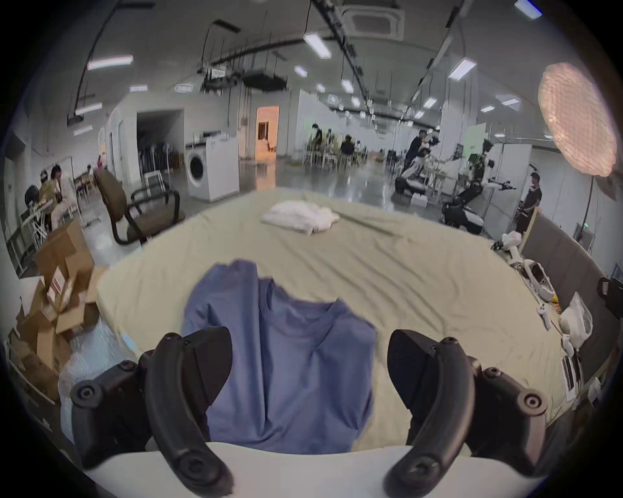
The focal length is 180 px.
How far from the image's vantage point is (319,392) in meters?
0.223

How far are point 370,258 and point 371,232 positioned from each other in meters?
0.200

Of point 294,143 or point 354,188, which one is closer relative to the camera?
point 354,188

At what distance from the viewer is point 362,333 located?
29.4 centimetres

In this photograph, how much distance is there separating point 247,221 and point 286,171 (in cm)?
434.4

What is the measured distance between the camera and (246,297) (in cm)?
33.8

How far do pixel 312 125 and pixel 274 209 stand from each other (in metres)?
7.041

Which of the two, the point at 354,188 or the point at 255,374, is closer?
the point at 255,374

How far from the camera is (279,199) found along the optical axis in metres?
0.970

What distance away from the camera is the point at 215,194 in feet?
7.208

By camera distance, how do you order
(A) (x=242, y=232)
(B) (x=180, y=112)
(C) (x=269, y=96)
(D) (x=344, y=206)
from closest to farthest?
(A) (x=242, y=232) → (D) (x=344, y=206) → (B) (x=180, y=112) → (C) (x=269, y=96)

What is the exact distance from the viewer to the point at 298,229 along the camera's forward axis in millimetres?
661

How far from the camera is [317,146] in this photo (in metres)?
6.071

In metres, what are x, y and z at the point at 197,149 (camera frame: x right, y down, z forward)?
(-1.468, -1.294, 1.835)

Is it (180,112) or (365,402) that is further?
(180,112)

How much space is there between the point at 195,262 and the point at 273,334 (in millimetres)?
324

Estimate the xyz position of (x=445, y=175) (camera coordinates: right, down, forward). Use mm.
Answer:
(2806, -1577, 3010)

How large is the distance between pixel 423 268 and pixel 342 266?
283 millimetres

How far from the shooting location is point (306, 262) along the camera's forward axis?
0.504m

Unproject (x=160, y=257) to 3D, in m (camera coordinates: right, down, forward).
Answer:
(-0.469, 0.025, 0.443)

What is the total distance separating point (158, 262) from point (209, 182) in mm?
2032

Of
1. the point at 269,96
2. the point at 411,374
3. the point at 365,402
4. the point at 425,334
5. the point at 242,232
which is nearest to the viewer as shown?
the point at 411,374

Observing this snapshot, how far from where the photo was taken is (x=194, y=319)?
0.279 metres
